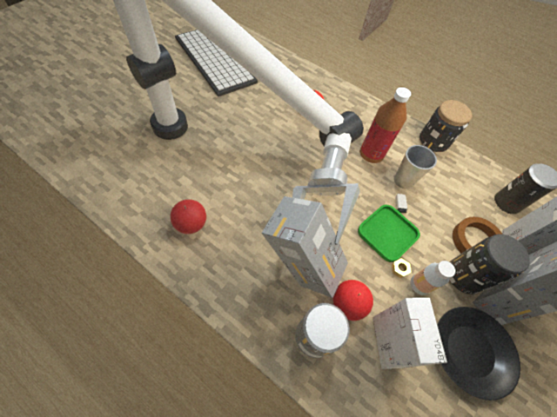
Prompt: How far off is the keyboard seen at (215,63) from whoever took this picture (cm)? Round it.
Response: approx. 93 cm

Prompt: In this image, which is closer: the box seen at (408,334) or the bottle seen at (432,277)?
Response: the box

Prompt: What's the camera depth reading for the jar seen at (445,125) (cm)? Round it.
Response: approx. 76 cm

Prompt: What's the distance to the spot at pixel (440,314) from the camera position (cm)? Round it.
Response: approx. 62 cm

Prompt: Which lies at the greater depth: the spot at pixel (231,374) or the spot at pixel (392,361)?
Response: the spot at pixel (231,374)

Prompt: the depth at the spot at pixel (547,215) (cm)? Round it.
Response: approx. 60 cm

